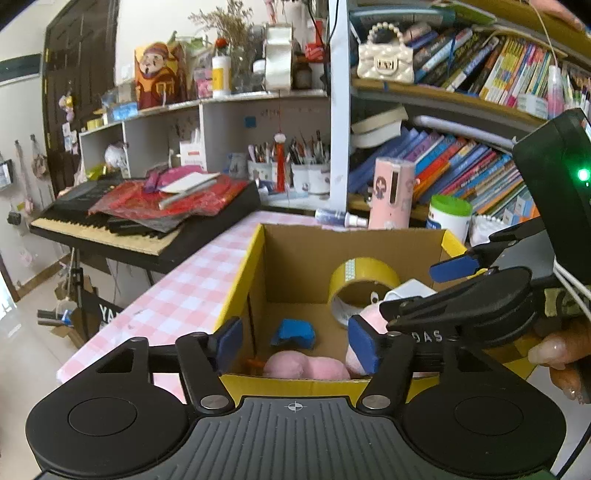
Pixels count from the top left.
> What depth does the camera see the point at 452,292 at?
[A] 6.7 cm
[B] 13.8 cm
[C] 3.3 cm
B
> From where this photo was taken, how far away is the point at 259,45?
[A] 130.6 cm
[B] 32.2 cm
[C] 262.9 cm
[D] 64.9 cm
D
> closer to camera: the point at 167,123 or the point at 434,162?
[A] the point at 434,162
[B] the point at 167,123
A
> Guess how far the point at 340,99 is from the lens.
[A] 109.7 cm
[B] 25.2 cm
[C] 52.6 cm
C
> Need depth of the point at 413,36 from the camera.
[A] 44.8 cm
[B] 198.0 cm
[C] 73.5 cm
[D] 120.6 cm
A
> camera to the point at 136,260 distance pls
[A] 52.0 cm
[B] 103.1 cm
A
> For the log: distance between the point at 434,162 and the point at 136,260?
[A] 52.3 cm
[B] 73.3 cm
[C] 102.8 cm
B
